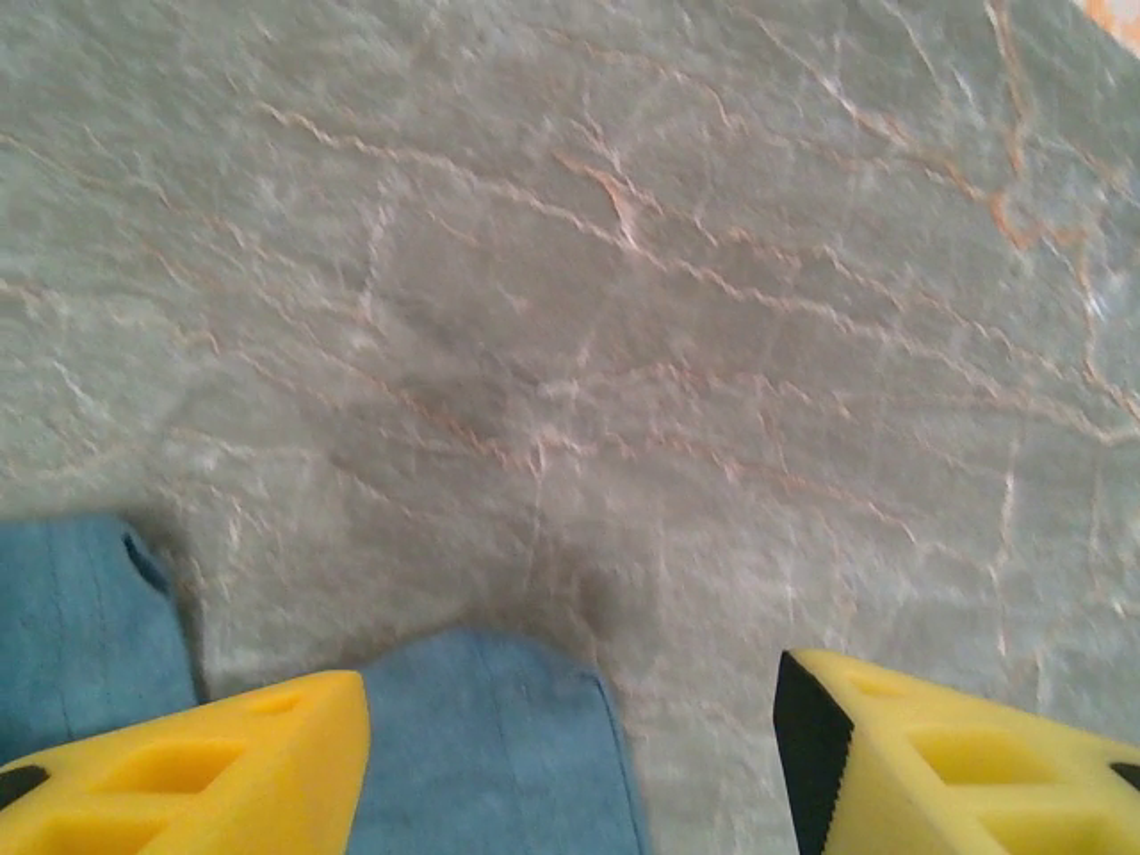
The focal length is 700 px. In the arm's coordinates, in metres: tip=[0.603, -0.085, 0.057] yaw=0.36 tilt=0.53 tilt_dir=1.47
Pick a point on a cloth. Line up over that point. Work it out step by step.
Cloth: at (501, 757)
Spot straight below the gripper: (523, 623)
Error right in the image ≈ -0.005 m
Error up in the image ≈ -0.024 m
Image right, in the arm's axes = (cos(yaw), sin(yaw)) = (cos(0.36), sin(0.36)) = (0.936, 0.352)
Image up, in the arm's axes = (-sin(yaw), cos(yaw)) = (-0.352, 0.936)
Move = error right · image right + error up · image up = -0.005 · (0.936, 0.352) + (-0.024) · (-0.352, 0.936) = (0.004, -0.024) m
New position = tip + move = (0.603, -0.085) + (0.004, -0.024) = (0.607, -0.109) m
Distance to move = √(0.004² + (-0.024)²) = 0.024 m
Lined up before moving (within 0.02 m)? 0.024 ≥ 0.02, so no
